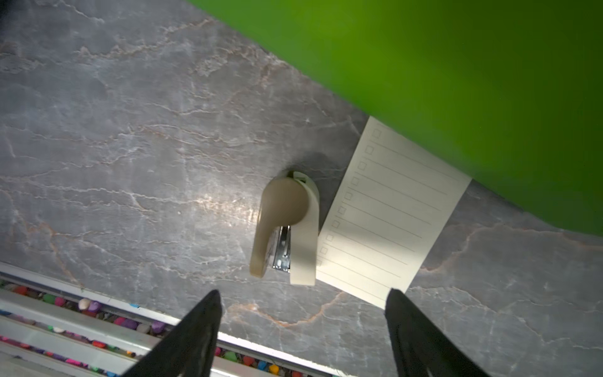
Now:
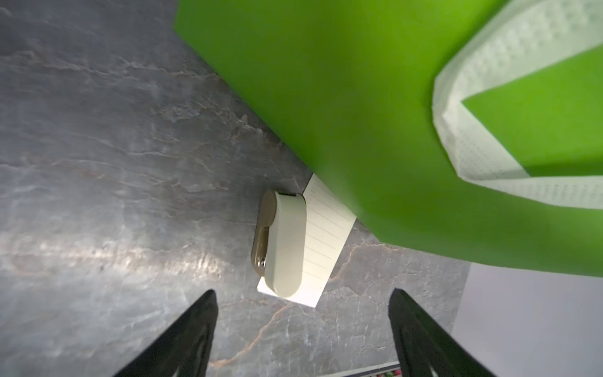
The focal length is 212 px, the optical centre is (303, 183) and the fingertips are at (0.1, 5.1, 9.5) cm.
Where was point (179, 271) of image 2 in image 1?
[233, 224]
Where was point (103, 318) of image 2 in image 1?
[188, 252]
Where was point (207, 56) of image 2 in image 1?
out of view
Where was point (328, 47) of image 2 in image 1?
out of view
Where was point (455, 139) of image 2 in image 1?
out of view
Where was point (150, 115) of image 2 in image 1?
[189, 75]
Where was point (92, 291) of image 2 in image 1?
[177, 229]
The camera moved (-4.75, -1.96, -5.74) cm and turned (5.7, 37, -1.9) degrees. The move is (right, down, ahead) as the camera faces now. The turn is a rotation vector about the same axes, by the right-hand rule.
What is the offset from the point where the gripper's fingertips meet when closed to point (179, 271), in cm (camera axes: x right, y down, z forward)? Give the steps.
Same point in image 1: (233, 224)
Lens distortion: small
Corrected for the turn = (233, 224) rotated by (-5.7, -37, 1.9) degrees = (-15, 276)
Parallax in x = -15 − 179 = -194 px
Pixels from centre = -15 − 303 = -318 px
Depth = (focal length × move right − pixels from centre × move ahead) / parallax = (212 × (-4.75) − (-318) × (-5.74)) / (-194) = (-1007 − 1825.32) / (-194) = -2832.32 / (-194) = 14.6 cm
Right of the camera ≈ -8.6 cm
Down from the camera ≈ 5.7 cm
From the fingertips = (right, down, depth) − fingertips = (-8.6, 5.7, 14.6) − (0.1, 5.1, 9.5) = (-8.7, 0.6, 5.1) cm
Would the fingertips close on that exact spot? no
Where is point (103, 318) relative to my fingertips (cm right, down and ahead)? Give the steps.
Same point in image 1: (188, 252)
Lens distortion: small
Corrected for the turn = (188, 252) rotated by (-5.7, -37, 1.9) degrees = (-201, 364)
Parallax in x = -201 − 103 = -304 px
Pixels from centre = -201 − 303 = -504 px
Depth = (focal length × move right − pixels from centre × move ahead) / parallax = (212 × (-4.75) − (-504) × (-5.74)) / (-304) = (-1007 − 2892.96) / (-304) = -3899.96 / (-304) = 12.8 cm
Right of the camera ≈ -12.1 cm
Down from the camera ≈ 7.6 cm
From the fingertips = (right, down, depth) − fingertips = (-12.1, 7.6, 12.8) − (0.1, 5.1, 9.5) = (-12.2, 2.5, 3.3) cm
Would the fingertips close on that exact spot? no
